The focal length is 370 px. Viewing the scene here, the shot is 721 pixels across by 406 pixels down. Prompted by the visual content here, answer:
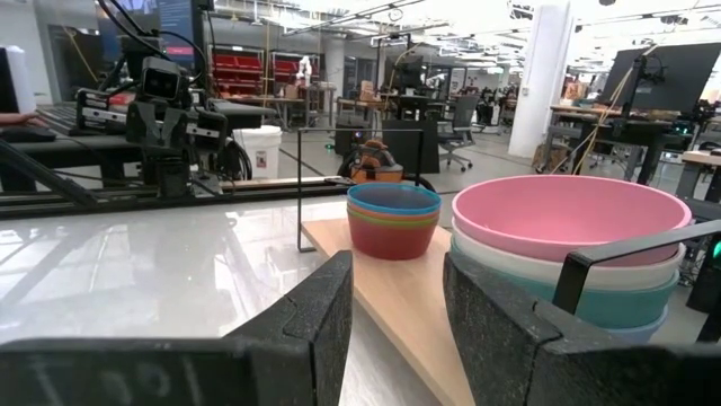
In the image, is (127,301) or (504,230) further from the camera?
(127,301)

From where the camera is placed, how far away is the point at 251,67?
367.7 centimetres

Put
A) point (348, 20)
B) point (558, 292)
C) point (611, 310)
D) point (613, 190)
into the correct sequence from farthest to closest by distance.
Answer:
point (348, 20) → point (613, 190) → point (611, 310) → point (558, 292)

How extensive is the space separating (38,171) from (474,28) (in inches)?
175.64

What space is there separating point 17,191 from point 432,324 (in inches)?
33.35

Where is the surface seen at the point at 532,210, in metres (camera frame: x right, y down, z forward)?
(0.152, 0.005, 0.330)

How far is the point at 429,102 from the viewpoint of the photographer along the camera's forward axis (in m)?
3.834

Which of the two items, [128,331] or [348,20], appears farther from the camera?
[348,20]

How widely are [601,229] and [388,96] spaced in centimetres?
378.1

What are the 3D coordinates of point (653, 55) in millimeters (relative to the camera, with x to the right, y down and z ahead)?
(1783, -916, 2224)

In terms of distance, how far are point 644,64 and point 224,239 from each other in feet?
8.837

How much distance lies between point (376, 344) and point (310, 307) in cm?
31.5

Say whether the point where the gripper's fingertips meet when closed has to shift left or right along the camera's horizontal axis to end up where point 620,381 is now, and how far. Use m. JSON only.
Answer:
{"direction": "right", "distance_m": 0.018}

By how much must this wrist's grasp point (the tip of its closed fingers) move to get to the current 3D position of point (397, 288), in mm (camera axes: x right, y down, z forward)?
(23, 67, 267)

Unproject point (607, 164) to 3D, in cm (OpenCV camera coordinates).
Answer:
(187.9, -31.2, 279.4)

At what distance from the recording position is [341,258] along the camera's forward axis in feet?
0.324

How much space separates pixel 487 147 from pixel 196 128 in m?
3.977

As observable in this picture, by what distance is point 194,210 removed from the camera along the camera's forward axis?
0.695 meters

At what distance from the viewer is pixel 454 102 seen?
4028 mm

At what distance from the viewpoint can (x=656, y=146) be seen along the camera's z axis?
225.4cm

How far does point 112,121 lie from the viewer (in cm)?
50.5

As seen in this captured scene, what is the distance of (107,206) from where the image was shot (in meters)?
0.642

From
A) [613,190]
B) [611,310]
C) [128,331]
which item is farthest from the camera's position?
[128,331]

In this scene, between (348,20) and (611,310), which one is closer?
(611,310)

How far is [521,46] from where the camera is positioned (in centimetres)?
426.4

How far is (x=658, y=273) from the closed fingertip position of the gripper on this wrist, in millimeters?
192

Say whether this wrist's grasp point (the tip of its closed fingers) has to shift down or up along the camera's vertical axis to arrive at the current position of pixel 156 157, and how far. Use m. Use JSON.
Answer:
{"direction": "up", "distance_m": 0.105}
